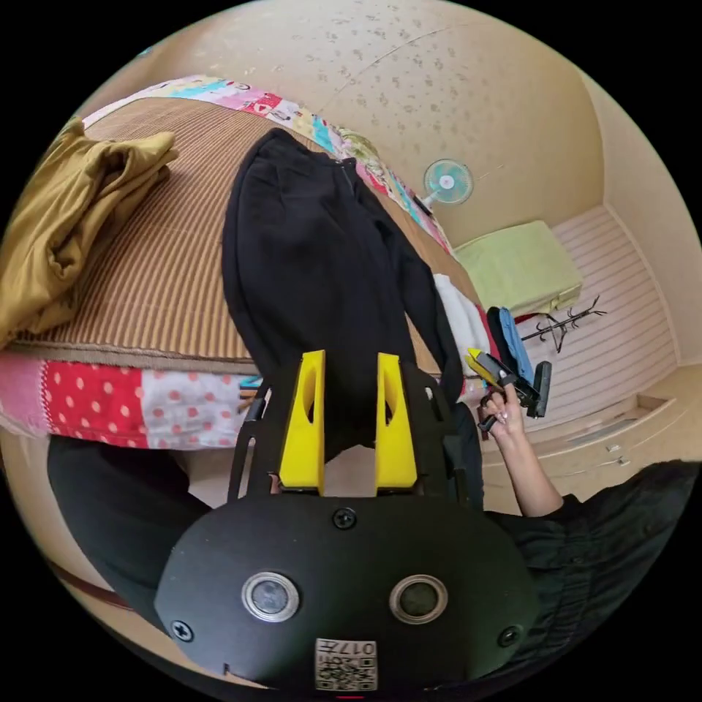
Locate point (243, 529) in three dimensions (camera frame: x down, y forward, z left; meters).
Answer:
(0.047, 0.040, 0.031)

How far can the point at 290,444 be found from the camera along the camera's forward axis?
0.232 feet

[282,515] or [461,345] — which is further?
[461,345]

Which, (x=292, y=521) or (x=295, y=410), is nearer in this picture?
(x=292, y=521)

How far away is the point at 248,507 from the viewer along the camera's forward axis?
0.045m

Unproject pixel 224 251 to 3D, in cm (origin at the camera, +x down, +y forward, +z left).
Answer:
(-10.3, 15.9, 12.6)

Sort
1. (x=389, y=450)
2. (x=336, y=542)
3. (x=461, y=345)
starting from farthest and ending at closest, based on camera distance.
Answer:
1. (x=461, y=345)
2. (x=389, y=450)
3. (x=336, y=542)

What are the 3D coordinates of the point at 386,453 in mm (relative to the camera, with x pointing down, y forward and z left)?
(34, 70, -11)

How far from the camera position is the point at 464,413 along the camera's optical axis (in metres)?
0.479

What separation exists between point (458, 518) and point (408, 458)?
0.028 meters

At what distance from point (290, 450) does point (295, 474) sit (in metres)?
0.010

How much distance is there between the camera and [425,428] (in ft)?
0.255

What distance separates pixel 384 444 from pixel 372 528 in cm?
3.3

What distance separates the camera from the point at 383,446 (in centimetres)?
7.2

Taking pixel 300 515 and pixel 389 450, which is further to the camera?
pixel 389 450

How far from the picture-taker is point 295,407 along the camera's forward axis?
0.279 feet

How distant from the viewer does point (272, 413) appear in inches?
3.23

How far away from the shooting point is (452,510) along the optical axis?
0.151ft

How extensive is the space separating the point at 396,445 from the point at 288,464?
40mm

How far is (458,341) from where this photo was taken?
0.531 m

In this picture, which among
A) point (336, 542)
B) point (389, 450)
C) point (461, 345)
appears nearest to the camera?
point (336, 542)

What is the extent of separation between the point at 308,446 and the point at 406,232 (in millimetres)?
762
